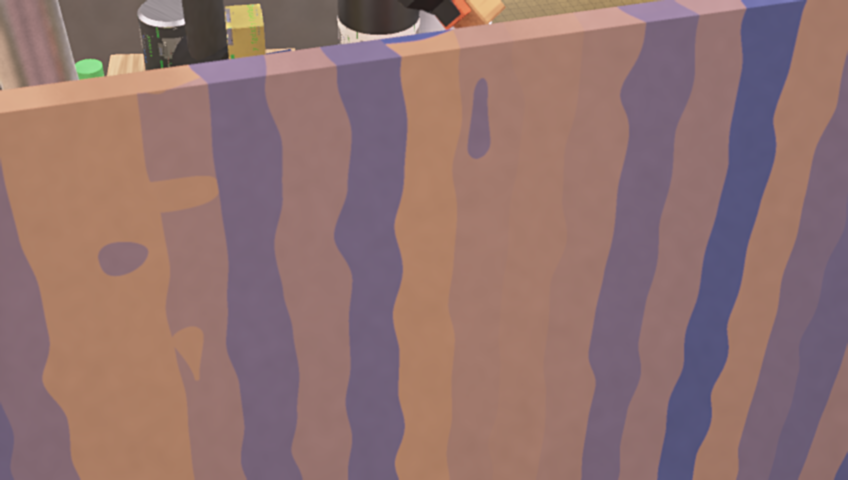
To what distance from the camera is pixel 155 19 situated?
140.5 cm

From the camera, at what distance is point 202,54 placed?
1308 millimetres

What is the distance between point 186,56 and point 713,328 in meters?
0.71

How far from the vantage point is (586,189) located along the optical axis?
28.26 inches

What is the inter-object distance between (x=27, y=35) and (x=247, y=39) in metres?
0.40

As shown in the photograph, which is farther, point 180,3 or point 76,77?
point 180,3

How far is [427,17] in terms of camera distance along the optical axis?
1.34 metres

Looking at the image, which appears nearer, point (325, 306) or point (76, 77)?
point (325, 306)

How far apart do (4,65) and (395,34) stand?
53.2 centimetres

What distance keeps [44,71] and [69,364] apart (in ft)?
0.84

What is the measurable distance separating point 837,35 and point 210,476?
17.97 inches

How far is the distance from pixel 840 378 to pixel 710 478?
4.80 inches

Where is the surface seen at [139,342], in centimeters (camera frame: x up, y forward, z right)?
(-5.7, 68.8, -15.8)

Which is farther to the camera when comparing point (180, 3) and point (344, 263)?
point (180, 3)

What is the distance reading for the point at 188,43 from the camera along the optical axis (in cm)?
131.2

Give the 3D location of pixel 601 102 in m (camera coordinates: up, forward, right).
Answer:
(0.076, 0.682, 0.097)

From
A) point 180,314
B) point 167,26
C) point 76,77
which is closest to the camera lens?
point 180,314

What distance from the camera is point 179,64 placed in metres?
1.33

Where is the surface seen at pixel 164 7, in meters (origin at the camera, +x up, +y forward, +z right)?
(0.267, 1.427, -0.298)

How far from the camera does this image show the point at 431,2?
0.92 meters

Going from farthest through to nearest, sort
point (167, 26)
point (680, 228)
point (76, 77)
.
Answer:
1. point (167, 26)
2. point (76, 77)
3. point (680, 228)

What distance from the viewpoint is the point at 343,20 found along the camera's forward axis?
130.8 cm

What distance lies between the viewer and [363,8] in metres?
1.28
